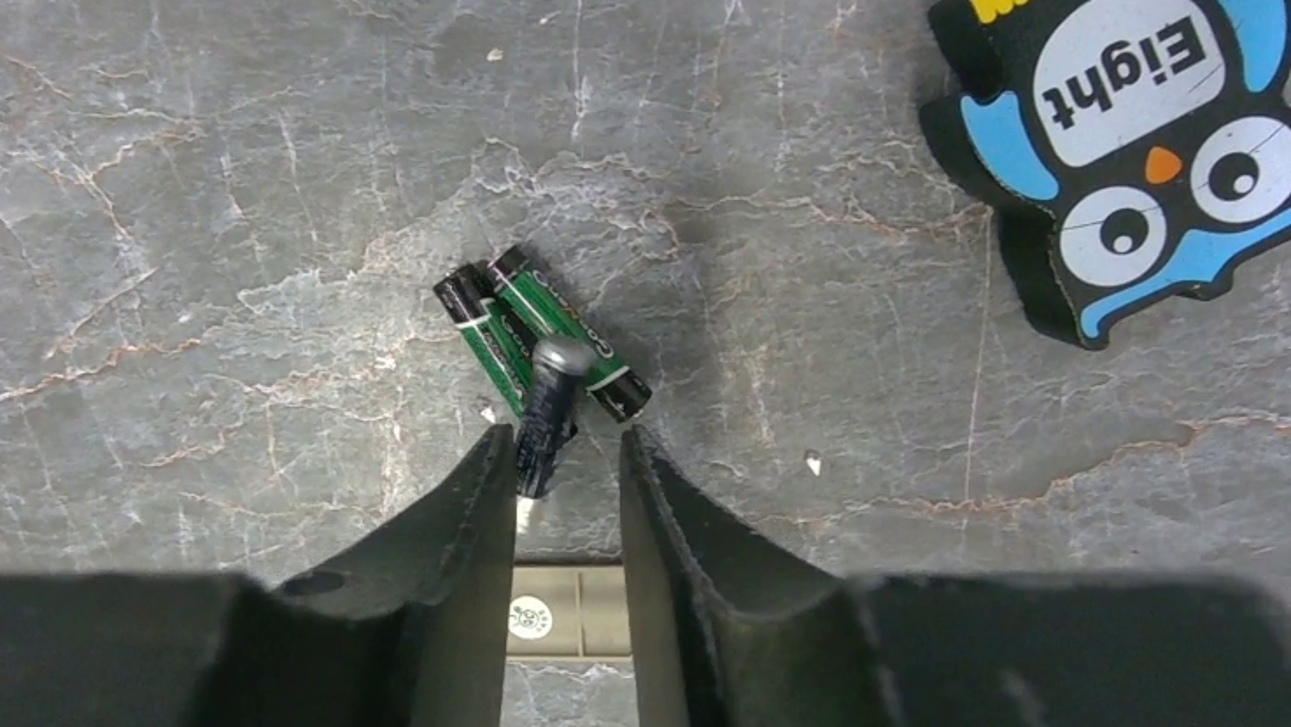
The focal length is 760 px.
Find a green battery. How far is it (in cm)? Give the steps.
Location: (619, 388)
Edge pixels: (497, 260), (640, 411)
Size in pixels = √((640 - 497)² + (411 - 260)²) = 208 px
True size ≈ 4.3 cm
Depth = focal length × true size / size in pixels = 760 × 4.3 / 208 = 15.7 cm
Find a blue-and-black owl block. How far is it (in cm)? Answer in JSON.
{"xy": [1123, 134], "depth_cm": 12.8}
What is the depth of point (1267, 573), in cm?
16.0
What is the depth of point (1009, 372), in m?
0.156
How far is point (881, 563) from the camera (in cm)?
16.7
